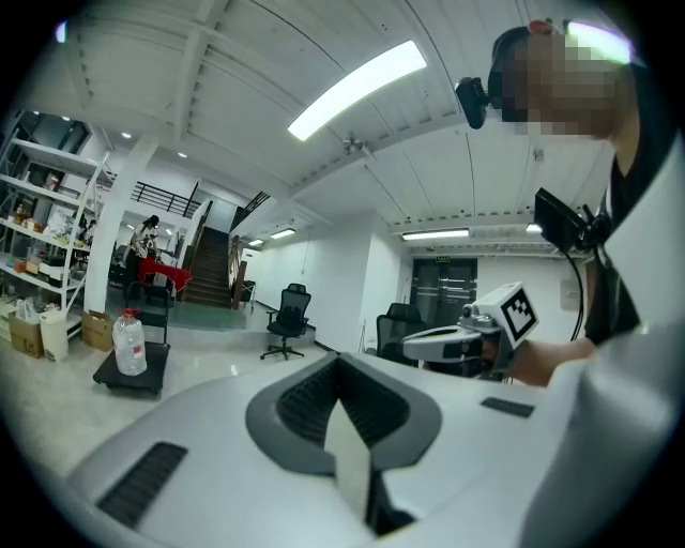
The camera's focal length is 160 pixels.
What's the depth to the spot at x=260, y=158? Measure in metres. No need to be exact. Somewhere near 1.98 metres.
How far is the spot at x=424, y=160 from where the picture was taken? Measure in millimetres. The spot at x=424, y=160 sits about 1608 millimetres away.
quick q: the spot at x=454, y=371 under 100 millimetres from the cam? no
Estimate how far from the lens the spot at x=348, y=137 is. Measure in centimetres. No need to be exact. Estimated at 153 centimetres.
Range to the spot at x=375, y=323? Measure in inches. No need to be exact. Looks like 122 inches.
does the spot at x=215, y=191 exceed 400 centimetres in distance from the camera yes
